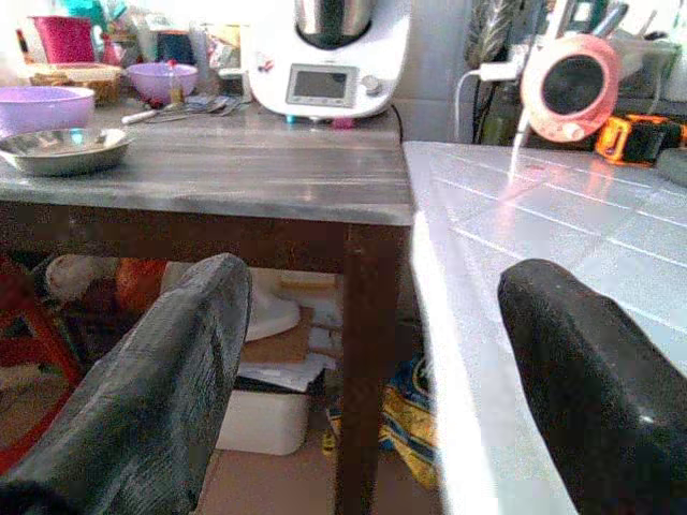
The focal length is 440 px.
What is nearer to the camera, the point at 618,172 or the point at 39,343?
the point at 618,172

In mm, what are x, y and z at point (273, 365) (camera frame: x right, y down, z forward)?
(-142, 237, 887)

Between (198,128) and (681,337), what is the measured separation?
695 mm

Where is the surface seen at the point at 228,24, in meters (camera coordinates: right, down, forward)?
(-0.252, -0.496, 0.956)

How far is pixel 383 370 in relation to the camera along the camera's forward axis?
562mm

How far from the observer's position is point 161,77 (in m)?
0.867

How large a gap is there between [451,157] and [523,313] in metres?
0.599

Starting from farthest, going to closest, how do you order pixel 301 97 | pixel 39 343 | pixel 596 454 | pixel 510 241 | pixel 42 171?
pixel 39 343 > pixel 301 97 > pixel 42 171 > pixel 510 241 > pixel 596 454

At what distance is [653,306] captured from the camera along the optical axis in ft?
0.940

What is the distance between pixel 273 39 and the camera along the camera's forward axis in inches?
32.07

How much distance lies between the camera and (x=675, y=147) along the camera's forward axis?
2.022 ft

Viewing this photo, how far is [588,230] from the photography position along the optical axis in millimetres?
410

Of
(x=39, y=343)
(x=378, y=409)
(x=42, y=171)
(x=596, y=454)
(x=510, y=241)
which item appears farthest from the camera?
(x=39, y=343)

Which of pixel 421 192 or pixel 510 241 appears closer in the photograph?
pixel 510 241

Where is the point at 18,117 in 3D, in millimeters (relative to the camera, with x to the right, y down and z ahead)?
(-402, -163, 538)

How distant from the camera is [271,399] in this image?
897 millimetres

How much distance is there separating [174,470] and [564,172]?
2.143 ft

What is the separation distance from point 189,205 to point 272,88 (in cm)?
42.5

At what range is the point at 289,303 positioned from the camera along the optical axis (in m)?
0.989

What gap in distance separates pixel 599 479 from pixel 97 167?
0.543 m

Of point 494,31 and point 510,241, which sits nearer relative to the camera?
point 510,241

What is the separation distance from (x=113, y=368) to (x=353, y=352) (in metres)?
0.505

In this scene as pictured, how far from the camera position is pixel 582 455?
6.9 cm
